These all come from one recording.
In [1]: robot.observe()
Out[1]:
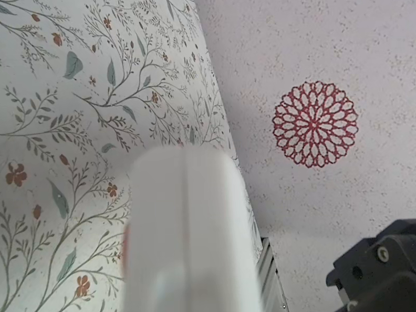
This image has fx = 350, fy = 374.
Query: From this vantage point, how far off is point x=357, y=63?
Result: roughly 708 millimeters
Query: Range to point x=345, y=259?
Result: roughly 189 millimeters
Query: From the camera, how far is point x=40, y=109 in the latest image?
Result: roughly 274 millimeters
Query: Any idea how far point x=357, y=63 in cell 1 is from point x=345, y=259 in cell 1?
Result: roughly 608 millimeters
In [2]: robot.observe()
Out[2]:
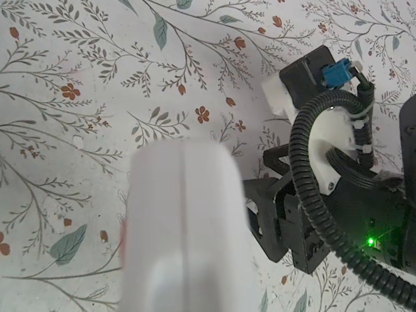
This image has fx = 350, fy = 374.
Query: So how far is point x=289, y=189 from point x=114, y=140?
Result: roughly 152 millimeters
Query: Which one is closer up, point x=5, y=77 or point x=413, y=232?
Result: point x=413, y=232
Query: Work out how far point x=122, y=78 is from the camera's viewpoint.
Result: roughly 324 millimeters
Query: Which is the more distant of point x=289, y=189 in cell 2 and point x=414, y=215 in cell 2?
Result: point x=289, y=189 in cell 2
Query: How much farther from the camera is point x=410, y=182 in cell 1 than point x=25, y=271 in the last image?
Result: 464 millimeters
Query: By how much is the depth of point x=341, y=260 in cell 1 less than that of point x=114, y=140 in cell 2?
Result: 114 millimeters
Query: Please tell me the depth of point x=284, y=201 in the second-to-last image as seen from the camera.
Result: roughly 805 millimeters
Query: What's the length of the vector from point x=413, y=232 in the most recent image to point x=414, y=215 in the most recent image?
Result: roughly 10 millimeters
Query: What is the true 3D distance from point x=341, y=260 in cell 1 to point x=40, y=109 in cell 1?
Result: roughly 236 millimeters
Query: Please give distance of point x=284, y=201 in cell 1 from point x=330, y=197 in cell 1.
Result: roughly 98 millimeters
